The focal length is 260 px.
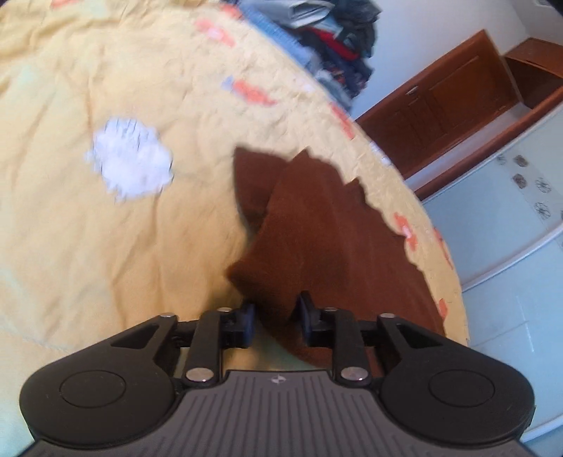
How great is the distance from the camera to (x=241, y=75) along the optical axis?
31.7 centimetres

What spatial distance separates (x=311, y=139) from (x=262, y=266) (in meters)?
0.280

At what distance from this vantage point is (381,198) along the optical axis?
49.3 cm

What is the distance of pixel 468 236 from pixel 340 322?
4.606 ft

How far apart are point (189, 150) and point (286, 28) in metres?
1.826

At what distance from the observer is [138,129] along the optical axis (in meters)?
0.155

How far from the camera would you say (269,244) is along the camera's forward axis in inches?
6.45

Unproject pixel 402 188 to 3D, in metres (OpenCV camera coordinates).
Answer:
(0.371, -0.137, 0.712)

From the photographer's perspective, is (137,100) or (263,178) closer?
(137,100)

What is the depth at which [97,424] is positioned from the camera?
1.35 inches

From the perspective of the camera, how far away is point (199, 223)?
16.2cm

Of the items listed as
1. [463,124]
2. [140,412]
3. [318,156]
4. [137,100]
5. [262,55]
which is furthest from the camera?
[463,124]

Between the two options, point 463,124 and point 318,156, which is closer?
point 318,156

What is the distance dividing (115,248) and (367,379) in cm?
12.7

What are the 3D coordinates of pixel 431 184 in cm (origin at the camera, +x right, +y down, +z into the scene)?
(101.4, -32.8, 150.1)

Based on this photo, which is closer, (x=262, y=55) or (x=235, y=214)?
(x=235, y=214)

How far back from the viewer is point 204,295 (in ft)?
0.475

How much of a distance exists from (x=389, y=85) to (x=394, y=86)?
5.1 centimetres

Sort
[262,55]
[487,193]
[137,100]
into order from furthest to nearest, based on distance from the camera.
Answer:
[487,193] → [262,55] → [137,100]

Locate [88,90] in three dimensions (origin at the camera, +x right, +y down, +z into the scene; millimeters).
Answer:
(-138, -105, 133)

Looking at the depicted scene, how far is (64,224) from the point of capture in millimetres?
99

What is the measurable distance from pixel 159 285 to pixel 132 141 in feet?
0.319

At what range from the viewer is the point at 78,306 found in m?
0.093
